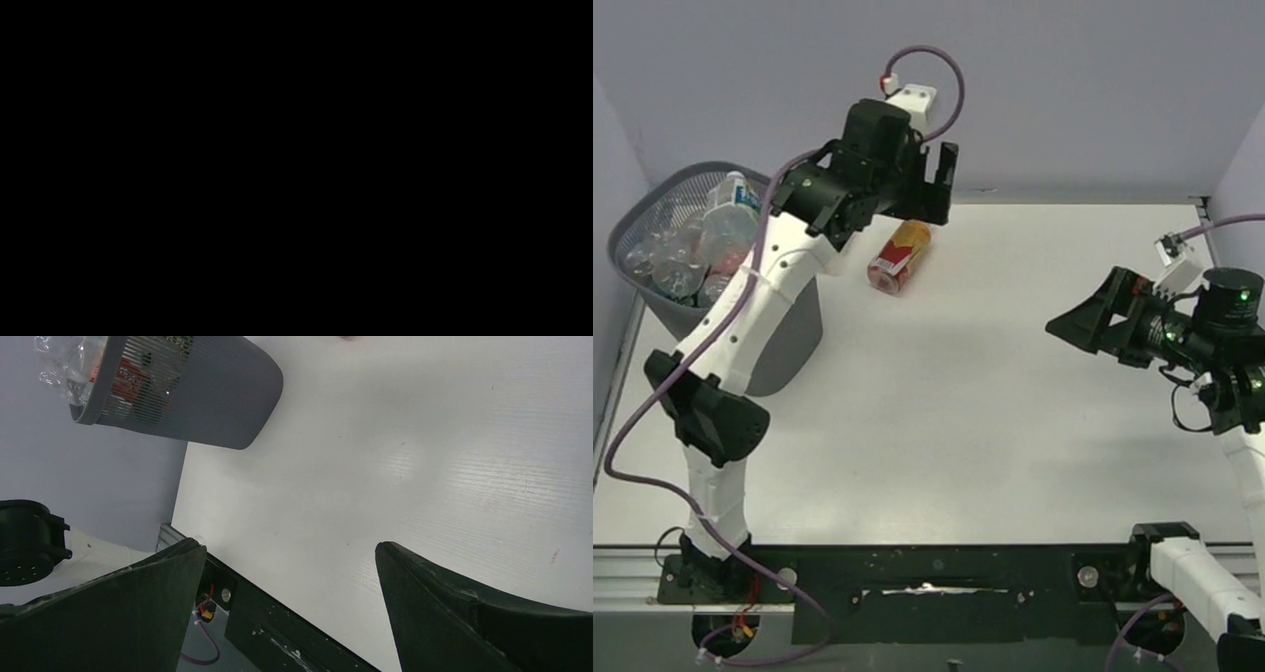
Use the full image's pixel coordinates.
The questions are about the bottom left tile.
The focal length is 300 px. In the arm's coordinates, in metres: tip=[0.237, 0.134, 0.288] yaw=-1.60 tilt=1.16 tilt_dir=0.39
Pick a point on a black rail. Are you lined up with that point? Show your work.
Black rail: at (280, 631)
Where the gripper would land if it went straight down: (455, 539)
Error right in the picture ≈ -0.292 m
Error up in the picture ≈ -0.163 m
Picture right, in the arm's axes = (cos(yaw), sin(yaw)) = (cos(-1.60), sin(-1.60)) = (-0.029, -1.000)
Picture up, in the arm's axes = (-sin(yaw), cos(yaw)) = (1.000, -0.029)
Move = error right × picture right + error up × picture up = -0.292 × (-0.029, -1.000) + (-0.163) × (1.000, -0.029) = (-0.155, 0.297) m
Goal = tip + move = (0.237, 0.134) + (-0.155, 0.297) = (0.082, 0.431) m
Length of the move = √((-0.155)² + 0.297²) = 0.335 m
Lined up (within 0.02 m)? 0.335 ≥ 0.02, so no
